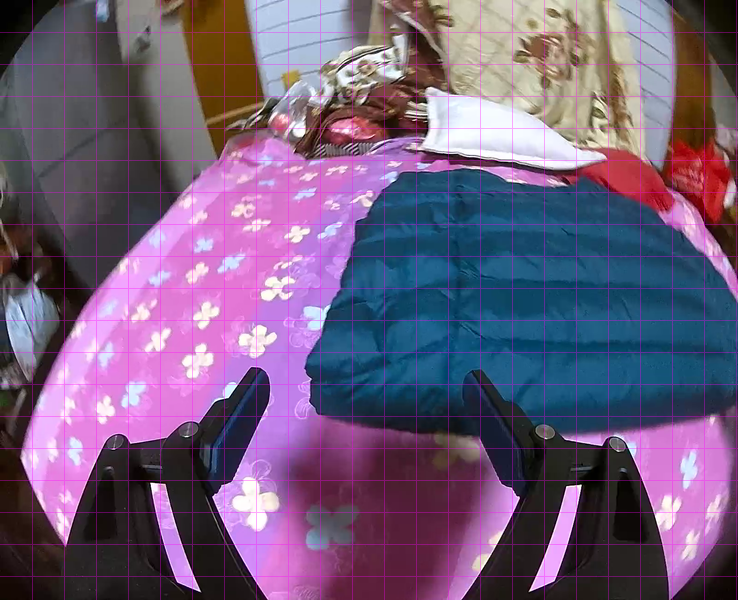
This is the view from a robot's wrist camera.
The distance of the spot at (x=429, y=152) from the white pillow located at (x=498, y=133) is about 16.4cm.
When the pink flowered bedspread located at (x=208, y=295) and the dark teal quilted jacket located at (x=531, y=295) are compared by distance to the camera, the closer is the dark teal quilted jacket.
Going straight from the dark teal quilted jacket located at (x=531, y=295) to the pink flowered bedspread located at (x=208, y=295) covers 34.2cm.
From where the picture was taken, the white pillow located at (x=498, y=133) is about 48.3cm away.
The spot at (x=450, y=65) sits 59.6cm from the camera.
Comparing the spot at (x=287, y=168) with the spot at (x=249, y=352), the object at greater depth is the spot at (x=287, y=168).
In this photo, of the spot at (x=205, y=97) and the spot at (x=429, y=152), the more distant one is the spot at (x=205, y=97).
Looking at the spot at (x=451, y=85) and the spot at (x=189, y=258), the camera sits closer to the spot at (x=189, y=258).
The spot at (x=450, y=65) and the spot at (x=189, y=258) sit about 85.2cm from each other.
